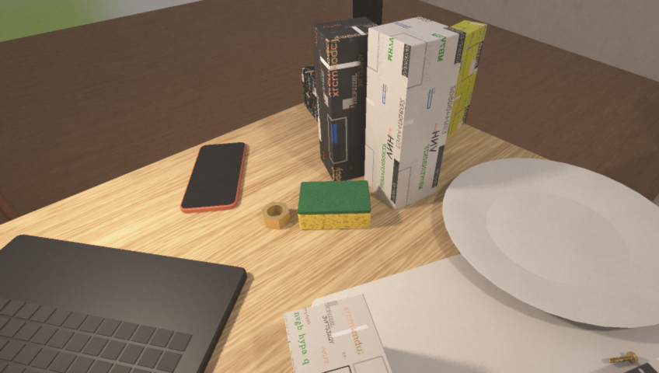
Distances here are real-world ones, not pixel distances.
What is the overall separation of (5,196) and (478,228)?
77.09 inches

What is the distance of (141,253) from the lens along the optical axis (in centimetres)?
42.4

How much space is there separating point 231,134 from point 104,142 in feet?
5.28

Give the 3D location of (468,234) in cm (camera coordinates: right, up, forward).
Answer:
(16.1, -5.5, 42.2)

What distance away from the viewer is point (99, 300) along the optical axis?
14.87 inches

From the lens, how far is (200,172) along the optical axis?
0.55 metres

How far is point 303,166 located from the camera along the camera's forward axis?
562 mm

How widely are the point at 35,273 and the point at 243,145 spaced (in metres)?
0.31

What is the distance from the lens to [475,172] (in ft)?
1.65

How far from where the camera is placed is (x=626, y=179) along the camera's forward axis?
59.26 inches

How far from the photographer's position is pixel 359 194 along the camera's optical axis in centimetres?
45.6

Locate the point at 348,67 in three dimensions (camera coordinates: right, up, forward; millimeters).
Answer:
(22, 139, 424)

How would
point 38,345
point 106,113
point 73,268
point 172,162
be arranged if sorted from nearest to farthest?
point 38,345 → point 73,268 → point 172,162 → point 106,113

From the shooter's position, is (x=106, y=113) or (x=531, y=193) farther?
(x=106, y=113)

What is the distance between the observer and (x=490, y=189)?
19.20 inches

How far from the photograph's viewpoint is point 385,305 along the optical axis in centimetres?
37.1

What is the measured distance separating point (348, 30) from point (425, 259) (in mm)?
277

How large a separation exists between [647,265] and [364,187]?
31.2 cm

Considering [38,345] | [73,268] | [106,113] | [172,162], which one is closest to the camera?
[38,345]

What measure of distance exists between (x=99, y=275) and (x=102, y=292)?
0.03m

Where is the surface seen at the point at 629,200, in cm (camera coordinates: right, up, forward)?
(37.0, -1.7, 45.1)

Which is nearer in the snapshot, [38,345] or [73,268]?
[38,345]
